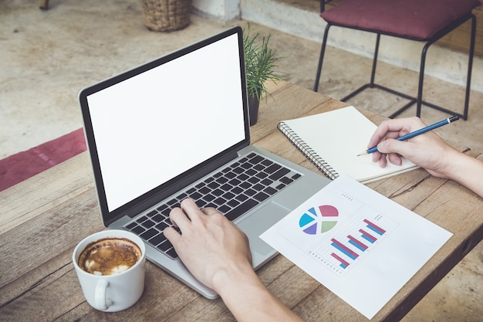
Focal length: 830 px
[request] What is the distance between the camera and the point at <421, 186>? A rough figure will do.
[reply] It's 131 centimetres away.
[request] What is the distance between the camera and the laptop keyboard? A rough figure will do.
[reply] It's 127 centimetres away.
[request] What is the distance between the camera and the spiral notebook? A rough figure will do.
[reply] It's 141 centimetres away.
